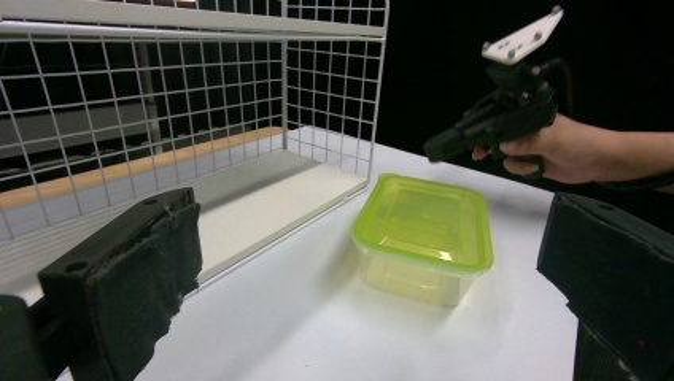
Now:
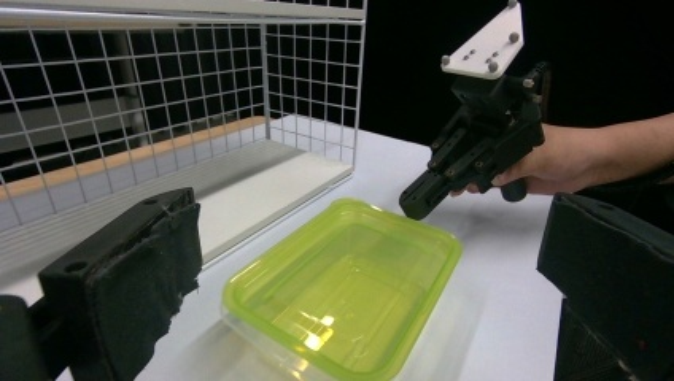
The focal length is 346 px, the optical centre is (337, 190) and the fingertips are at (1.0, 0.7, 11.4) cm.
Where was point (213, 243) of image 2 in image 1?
[225, 254]
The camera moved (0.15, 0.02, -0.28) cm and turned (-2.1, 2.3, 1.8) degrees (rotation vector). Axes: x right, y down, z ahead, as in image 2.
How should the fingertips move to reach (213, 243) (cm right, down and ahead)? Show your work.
Match in image 1: (225, 254)
Lens distortion: small
Without the rotation = (225, 254) rotated by (2.1, -2.3, -1.8) degrees = (212, 245)
Shift in y = 245 - 243 = 2 px, too small to triangulate
Depth ≈ 29.6 cm
Right of the camera = (x - centre x) * depth / focal length = (213 - 337) * 29.6 / 346 = -10.6 cm
Down from the camera = (y - centre y) * depth / focal length = (243 - 190) * 29.6 / 346 = 4.5 cm
From the fingertips = (right, down, depth) - fingertips = (-10.6, 4.5, 29.6) - (1.0, 0.7, 11.4) = (-11.6, 3.8, 18.2) cm
Between the fingers? no
